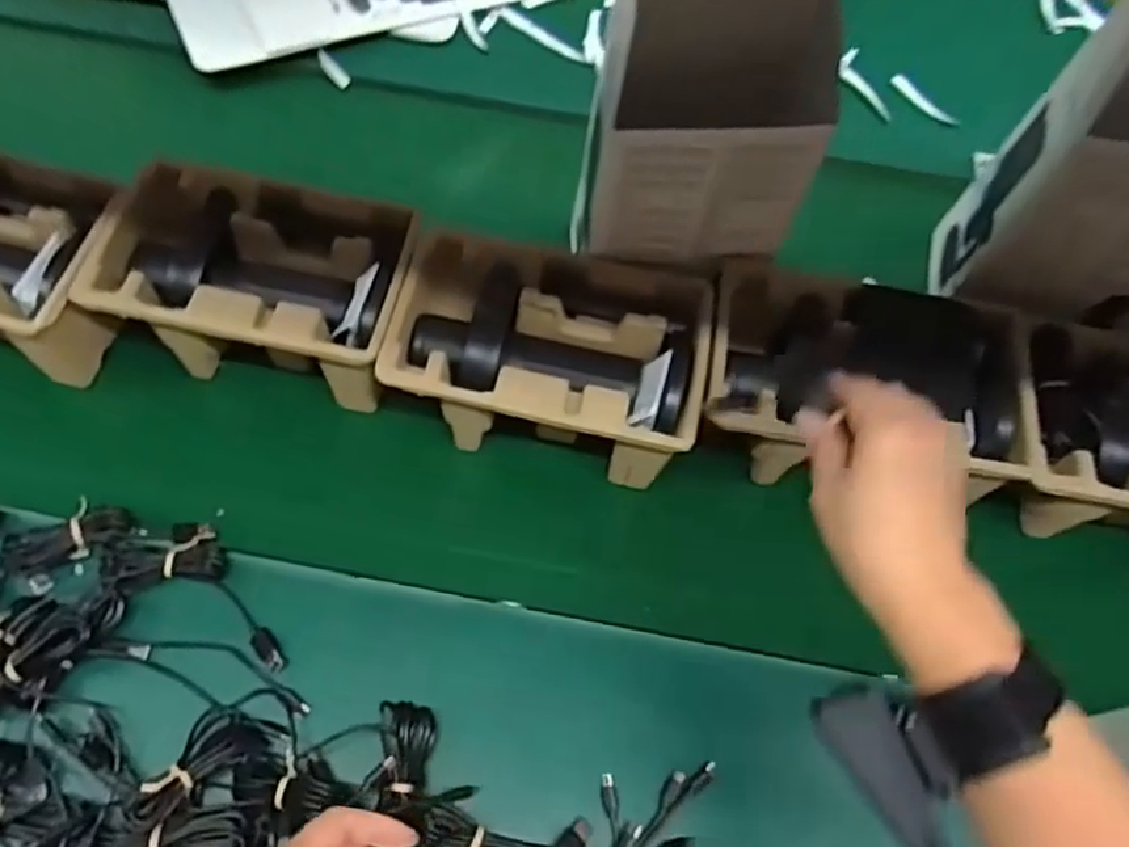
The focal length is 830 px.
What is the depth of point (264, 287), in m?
0.600
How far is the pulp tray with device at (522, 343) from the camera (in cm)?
63.3
